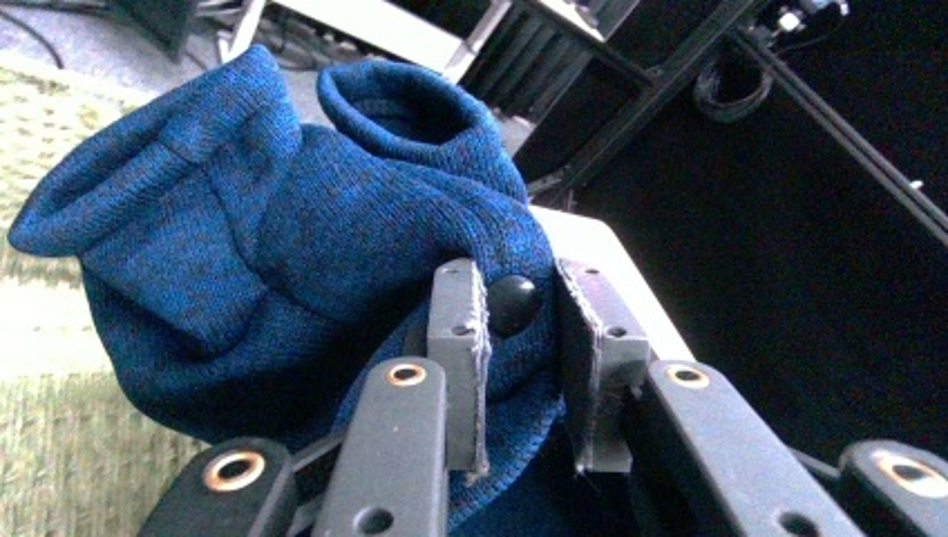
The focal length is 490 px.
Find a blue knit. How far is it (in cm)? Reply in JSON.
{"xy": [278, 224], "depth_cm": 13.2}
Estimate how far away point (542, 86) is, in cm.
259.2
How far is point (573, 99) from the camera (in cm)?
160.8
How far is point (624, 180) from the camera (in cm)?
176.0
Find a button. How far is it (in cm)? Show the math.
Pixel: (513, 303)
Edges: (514, 276), (514, 334)
Apparent size = 334 - 276 = 58 px
True size: about 1.3 cm
Distance from the camera = focal length * true size / apparent size = 490 * 1.3 / 58 = 11.0 cm
